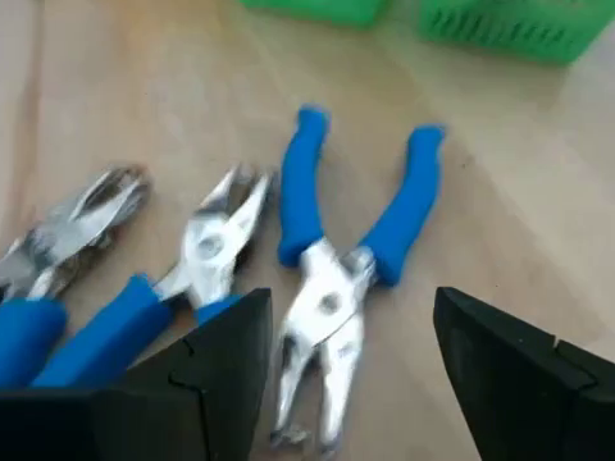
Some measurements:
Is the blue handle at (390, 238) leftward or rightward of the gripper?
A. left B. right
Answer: B
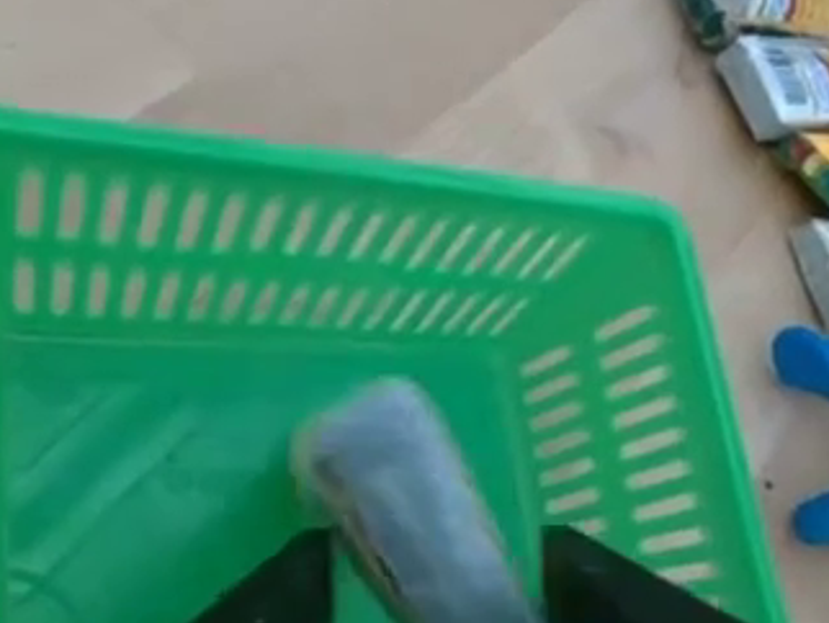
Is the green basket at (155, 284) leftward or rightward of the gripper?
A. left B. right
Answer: A
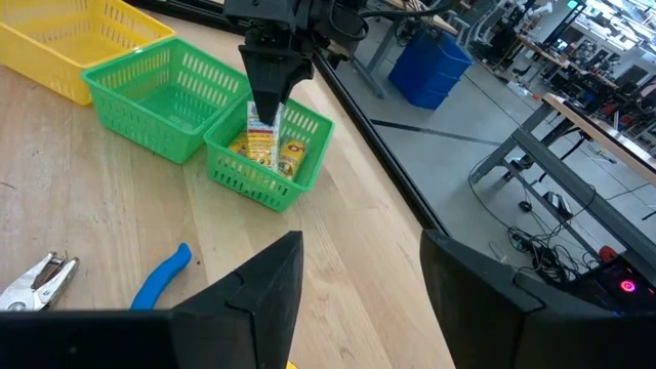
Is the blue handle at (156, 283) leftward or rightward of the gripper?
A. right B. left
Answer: B
